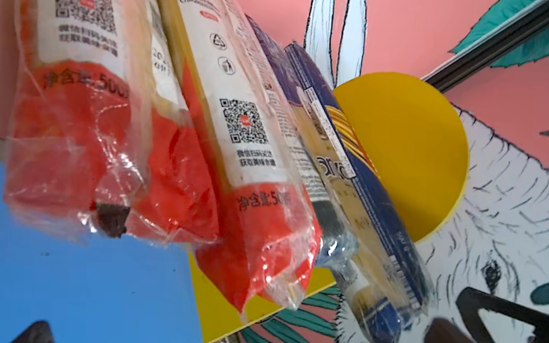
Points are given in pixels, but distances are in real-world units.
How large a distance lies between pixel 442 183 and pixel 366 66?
331 mm

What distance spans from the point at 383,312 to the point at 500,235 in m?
0.505

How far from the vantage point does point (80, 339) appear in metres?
0.381

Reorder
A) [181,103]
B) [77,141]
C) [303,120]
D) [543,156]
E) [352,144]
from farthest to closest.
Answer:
[543,156] → [352,144] → [303,120] → [181,103] → [77,141]

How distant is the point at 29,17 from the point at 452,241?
721 mm

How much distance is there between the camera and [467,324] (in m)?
0.297

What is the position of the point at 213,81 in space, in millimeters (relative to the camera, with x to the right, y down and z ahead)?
(-30, -41, 175)

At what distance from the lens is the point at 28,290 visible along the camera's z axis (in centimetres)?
35.6

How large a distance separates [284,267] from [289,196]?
3.0 cm

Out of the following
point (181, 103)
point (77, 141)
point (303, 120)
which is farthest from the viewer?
point (303, 120)

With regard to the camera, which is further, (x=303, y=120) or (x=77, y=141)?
(x=303, y=120)

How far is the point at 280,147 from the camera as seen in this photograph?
187 mm

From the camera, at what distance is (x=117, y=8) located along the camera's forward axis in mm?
141

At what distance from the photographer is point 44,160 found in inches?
4.15

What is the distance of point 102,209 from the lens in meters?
0.117

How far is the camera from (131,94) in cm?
12.7

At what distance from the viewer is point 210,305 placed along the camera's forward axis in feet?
1.734

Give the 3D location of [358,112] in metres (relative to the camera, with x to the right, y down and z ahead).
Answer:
(0.100, -0.070, 0.466)

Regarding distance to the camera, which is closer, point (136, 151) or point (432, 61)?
point (136, 151)

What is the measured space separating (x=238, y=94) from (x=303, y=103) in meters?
0.149

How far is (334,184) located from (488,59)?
58.9 cm

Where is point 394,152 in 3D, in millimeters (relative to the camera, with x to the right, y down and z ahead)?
(130, -23, 435)

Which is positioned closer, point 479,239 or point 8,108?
point 8,108
